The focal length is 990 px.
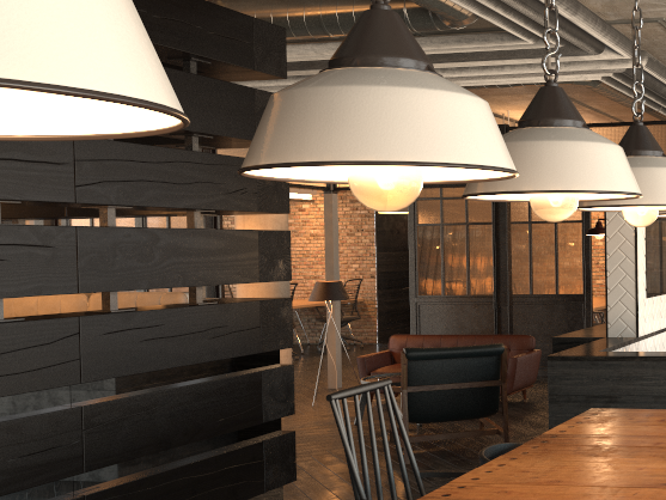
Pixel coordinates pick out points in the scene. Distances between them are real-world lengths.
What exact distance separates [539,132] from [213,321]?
393 cm

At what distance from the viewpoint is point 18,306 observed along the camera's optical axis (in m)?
6.55

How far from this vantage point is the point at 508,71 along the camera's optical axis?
7107 millimetres

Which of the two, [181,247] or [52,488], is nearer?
[52,488]

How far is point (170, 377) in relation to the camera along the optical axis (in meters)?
5.51

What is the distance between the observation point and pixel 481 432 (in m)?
7.36

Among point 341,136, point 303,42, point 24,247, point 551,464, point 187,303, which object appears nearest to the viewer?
point 341,136

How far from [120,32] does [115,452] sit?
4.50 m

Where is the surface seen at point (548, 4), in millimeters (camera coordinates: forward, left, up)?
(2026, -411, 502)

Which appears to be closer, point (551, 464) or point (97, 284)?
point (551, 464)

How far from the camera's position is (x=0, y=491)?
4639mm

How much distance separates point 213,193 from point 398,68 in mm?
4393

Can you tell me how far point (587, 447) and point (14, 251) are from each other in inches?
100

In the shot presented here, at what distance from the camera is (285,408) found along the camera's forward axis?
6184mm

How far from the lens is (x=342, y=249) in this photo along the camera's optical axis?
1702cm

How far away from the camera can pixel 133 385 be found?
5.31 meters

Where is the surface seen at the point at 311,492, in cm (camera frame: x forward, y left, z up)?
(653, 11, -147)

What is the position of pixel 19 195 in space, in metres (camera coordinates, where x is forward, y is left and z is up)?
(4.75, 1.16, 0.21)

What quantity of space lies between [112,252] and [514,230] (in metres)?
7.00

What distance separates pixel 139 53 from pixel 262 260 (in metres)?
5.22

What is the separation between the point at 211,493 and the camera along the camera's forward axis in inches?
222

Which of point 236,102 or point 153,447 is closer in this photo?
point 153,447

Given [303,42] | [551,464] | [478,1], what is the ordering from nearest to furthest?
1. [551,464]
2. [478,1]
3. [303,42]
